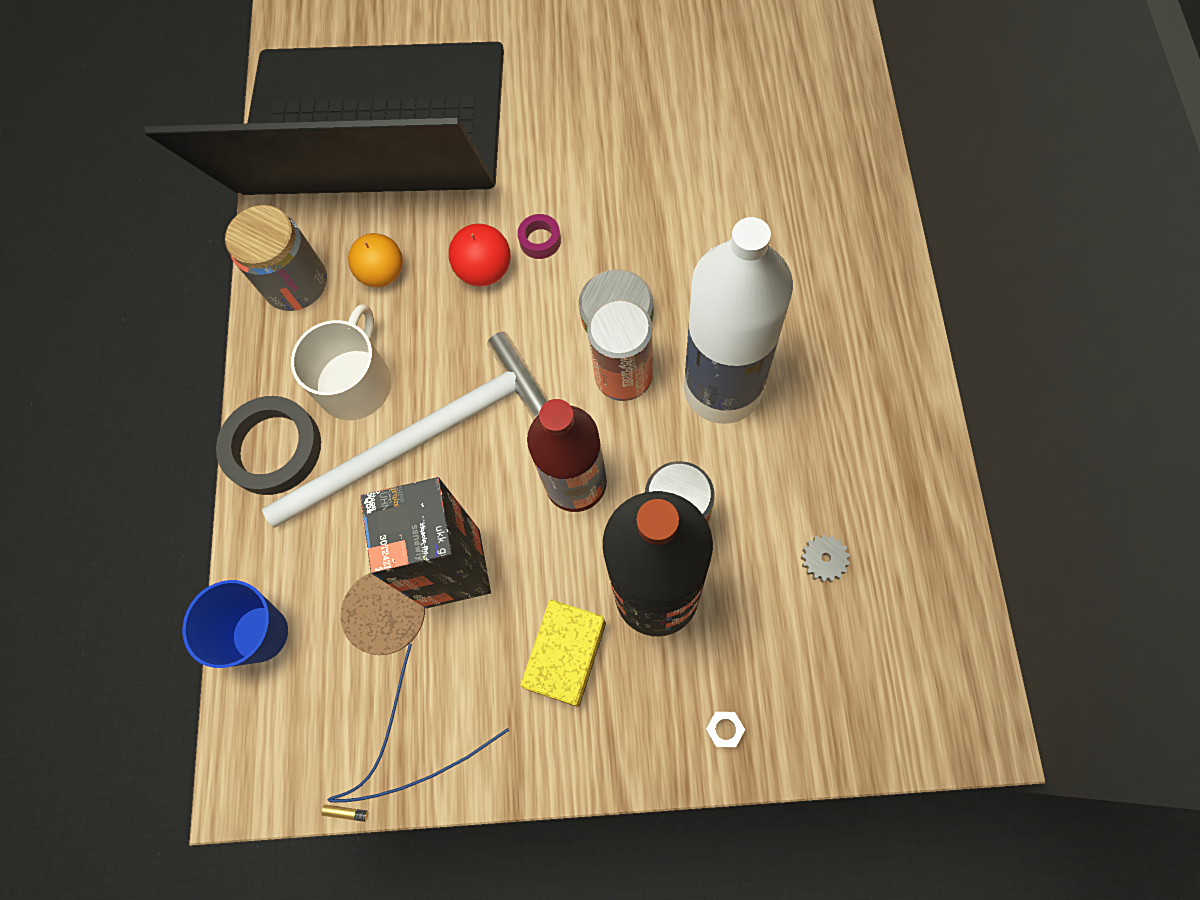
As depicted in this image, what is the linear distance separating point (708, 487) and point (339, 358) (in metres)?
0.474

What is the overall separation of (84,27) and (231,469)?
175.1 cm

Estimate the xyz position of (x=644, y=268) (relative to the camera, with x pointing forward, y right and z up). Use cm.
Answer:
(105.1, 5.3, 21.5)

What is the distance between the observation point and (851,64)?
3.706 ft

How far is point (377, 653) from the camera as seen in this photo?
918mm

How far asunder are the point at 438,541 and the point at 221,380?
1.229m

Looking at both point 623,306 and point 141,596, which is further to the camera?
point 141,596

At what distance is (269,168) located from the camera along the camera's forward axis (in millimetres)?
1020

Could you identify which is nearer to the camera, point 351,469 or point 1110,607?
point 1110,607

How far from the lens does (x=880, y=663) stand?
88.9cm

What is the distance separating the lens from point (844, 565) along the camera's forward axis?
2.992 feet

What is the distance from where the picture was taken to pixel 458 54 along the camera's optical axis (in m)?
1.157

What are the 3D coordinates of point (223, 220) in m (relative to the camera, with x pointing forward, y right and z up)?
(1.916, -0.815, 0.497)

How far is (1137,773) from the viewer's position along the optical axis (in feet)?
2.237

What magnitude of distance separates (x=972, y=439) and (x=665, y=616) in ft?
1.357

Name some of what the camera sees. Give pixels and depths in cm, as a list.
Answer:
- bottle (735, 323): 76.0 cm
- box (424, 543): 75.7 cm

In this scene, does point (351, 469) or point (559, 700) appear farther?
point (351, 469)

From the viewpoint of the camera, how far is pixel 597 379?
97.3cm
